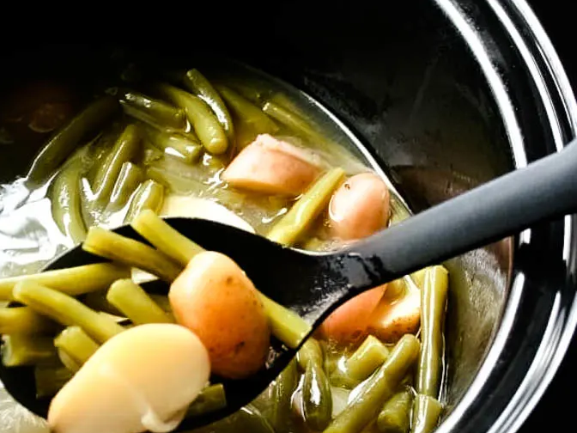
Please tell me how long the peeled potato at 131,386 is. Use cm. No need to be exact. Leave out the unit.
5
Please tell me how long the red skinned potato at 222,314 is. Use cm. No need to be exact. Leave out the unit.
4
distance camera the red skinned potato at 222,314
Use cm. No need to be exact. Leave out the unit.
42
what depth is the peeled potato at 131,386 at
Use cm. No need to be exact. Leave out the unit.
40
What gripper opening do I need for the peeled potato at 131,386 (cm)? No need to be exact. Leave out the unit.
3
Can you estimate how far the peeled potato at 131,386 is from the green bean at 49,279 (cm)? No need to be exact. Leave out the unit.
5
